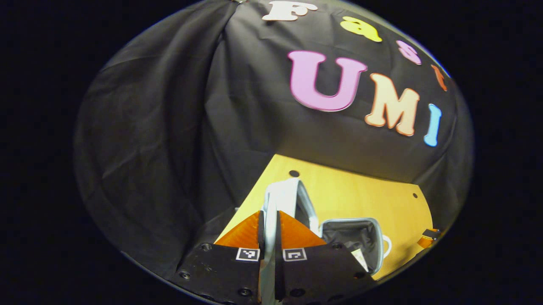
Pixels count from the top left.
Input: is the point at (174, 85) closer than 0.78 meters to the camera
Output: Yes.
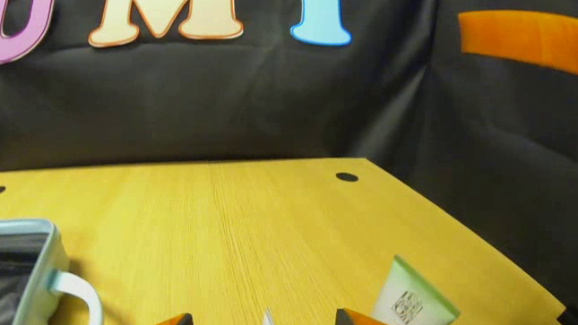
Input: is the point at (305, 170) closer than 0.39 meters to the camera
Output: No.
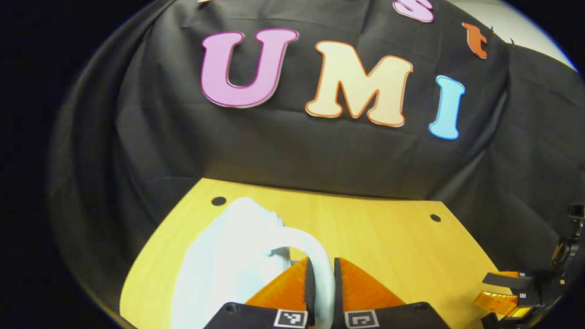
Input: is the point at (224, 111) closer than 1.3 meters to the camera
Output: Yes.
